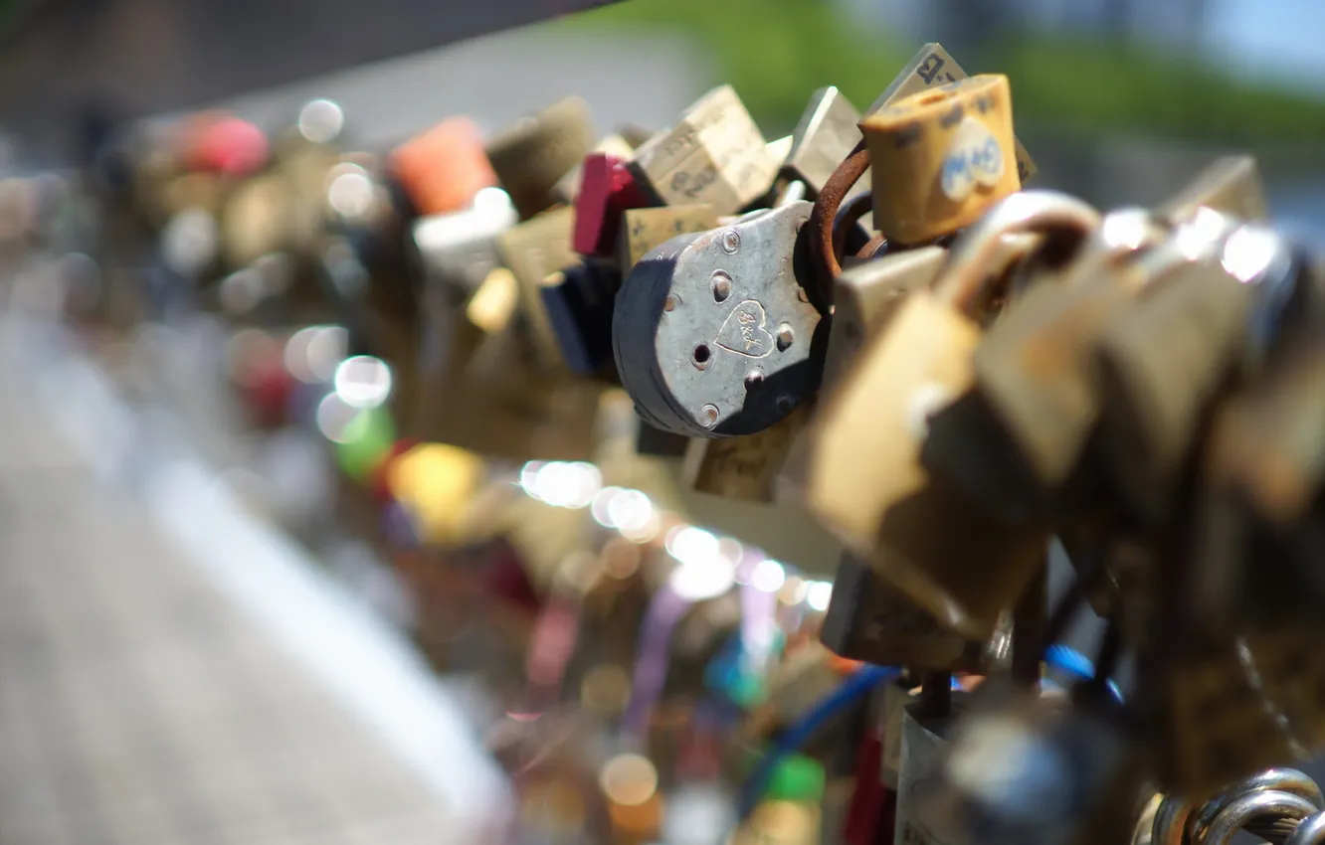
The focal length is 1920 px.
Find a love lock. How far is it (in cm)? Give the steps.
Location: (721, 329)
Edge pixels: (665, 429), (787, 204)
Size in pixels = sqrt((787 - 665)^2 + (429 - 204)^2) = 256 px
True size: about 5.4 cm
Depth = focal length * true size / size in pixels = 1920 * 5.4 / 256 = 40.5 cm
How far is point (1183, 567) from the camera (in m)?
0.320
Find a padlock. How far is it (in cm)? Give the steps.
Location: (896, 425)
Edge pixels: (904, 589), (995, 207)
Size in pixels = sqrt((995 - 904)^2 + (589 - 207)^2) = 393 px
True size: about 6.8 cm
Depth = focal length * true size / size in pixels = 1920 * 6.8 / 393 = 33.2 cm
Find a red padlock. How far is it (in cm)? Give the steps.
Location: (603, 204)
Edge pixels: (591, 254), (614, 155)
Size in pixels = sqrt((614 - 591)^2 + (254 - 155)^2) = 102 px
True size: about 2.4 cm
Depth = focal length * true size / size in pixels = 1920 * 2.4 / 102 = 45.2 cm
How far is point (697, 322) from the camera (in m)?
0.397
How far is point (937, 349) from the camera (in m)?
0.334
